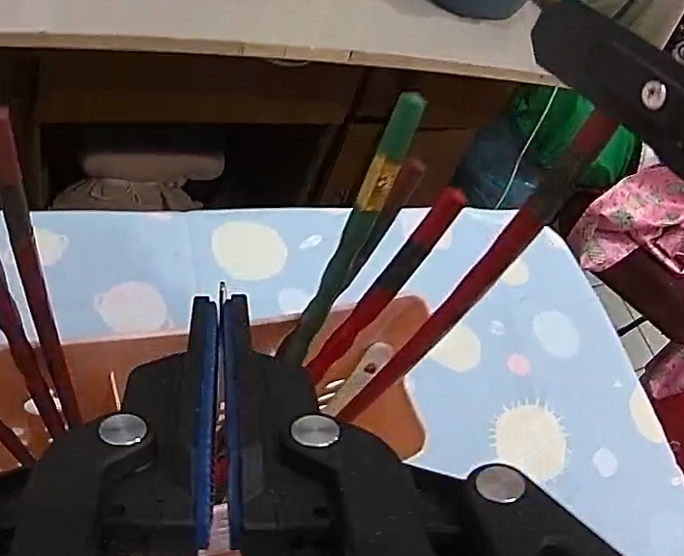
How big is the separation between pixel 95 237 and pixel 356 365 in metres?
0.217

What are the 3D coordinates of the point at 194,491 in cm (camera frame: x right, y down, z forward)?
(-1.8, 2.9, 7.5)

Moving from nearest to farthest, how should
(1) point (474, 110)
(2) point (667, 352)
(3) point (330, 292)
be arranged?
(3) point (330, 292), (1) point (474, 110), (2) point (667, 352)

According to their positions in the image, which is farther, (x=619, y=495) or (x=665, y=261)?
(x=665, y=261)

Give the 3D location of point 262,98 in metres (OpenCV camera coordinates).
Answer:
(-0.098, -0.227, 0.725)

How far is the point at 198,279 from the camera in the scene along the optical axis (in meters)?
0.391

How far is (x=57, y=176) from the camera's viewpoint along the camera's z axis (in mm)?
971

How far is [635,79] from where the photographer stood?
0.109 metres

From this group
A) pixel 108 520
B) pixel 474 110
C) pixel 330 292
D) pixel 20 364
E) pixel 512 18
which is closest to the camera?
pixel 108 520

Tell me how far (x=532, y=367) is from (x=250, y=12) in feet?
1.440

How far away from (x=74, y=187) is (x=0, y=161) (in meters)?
0.947

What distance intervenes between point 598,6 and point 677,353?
0.812 m

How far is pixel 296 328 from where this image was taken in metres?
0.215

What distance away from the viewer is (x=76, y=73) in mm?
582

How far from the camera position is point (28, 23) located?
44.1 cm

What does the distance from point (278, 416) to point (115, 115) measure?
66.7 cm

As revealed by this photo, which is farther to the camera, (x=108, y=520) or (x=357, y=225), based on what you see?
(x=357, y=225)

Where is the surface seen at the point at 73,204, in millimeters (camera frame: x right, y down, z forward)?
(-472, -121, 968)

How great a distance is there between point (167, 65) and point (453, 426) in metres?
0.490

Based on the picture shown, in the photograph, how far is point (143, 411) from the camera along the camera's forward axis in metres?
0.088

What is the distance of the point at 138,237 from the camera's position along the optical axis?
1.293 ft

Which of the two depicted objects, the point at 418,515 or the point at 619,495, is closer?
the point at 418,515

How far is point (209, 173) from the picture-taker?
1.135 m
